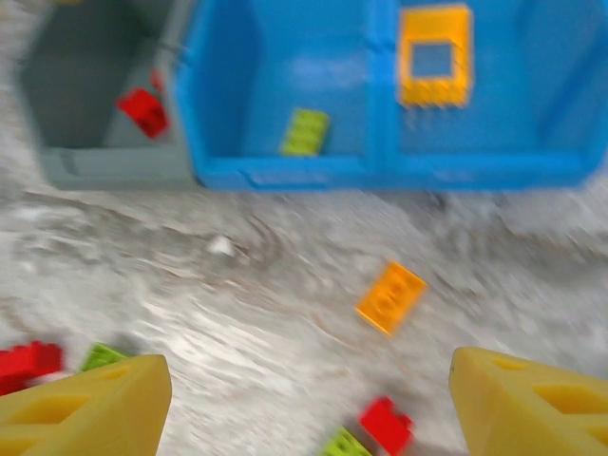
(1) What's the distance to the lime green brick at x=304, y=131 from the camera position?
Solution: 35 centimetres.
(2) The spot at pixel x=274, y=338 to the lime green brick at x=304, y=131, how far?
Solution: 19 centimetres.
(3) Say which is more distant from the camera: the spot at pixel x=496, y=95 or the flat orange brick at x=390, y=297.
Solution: The spot at pixel x=496, y=95.
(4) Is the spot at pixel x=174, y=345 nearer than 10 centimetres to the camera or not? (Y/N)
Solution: N.
